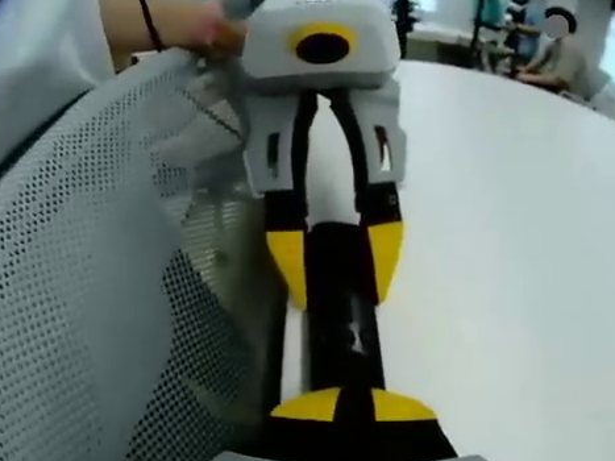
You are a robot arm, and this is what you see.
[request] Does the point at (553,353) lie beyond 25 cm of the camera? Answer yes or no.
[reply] no
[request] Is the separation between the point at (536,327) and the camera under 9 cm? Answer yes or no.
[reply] no
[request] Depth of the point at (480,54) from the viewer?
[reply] 140.2 cm
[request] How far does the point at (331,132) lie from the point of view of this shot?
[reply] 31.4 cm
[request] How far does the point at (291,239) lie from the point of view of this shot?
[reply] 14.9 cm
